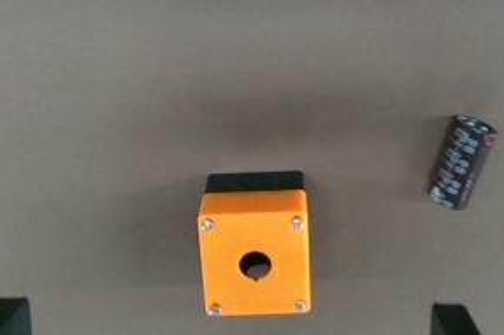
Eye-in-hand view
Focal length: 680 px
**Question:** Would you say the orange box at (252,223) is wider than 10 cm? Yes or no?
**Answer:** no

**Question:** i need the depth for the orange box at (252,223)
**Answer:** roughly 44.5 cm

